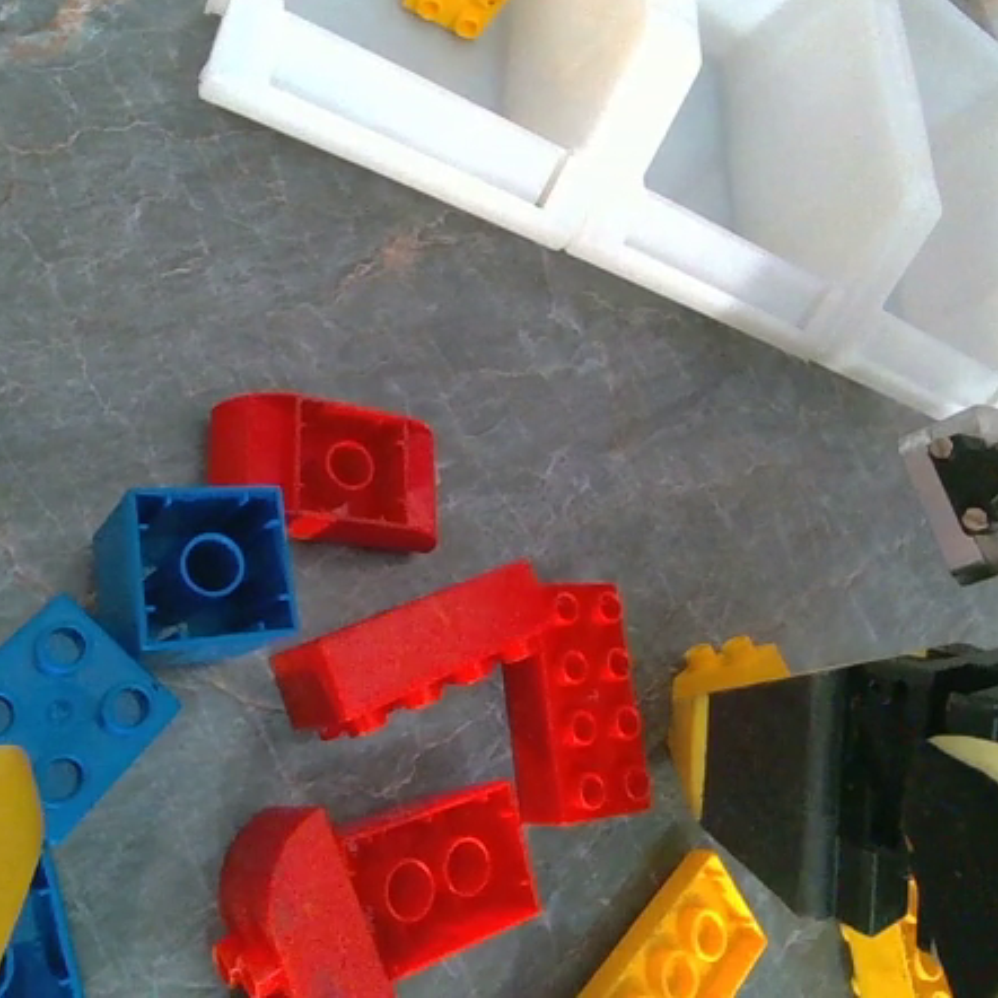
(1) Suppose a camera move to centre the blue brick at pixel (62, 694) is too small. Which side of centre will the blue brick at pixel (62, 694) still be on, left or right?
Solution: Left.
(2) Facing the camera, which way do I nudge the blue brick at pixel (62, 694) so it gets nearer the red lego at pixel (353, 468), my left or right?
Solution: Left.
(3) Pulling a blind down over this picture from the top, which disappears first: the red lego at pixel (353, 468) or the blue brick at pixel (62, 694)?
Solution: The red lego.
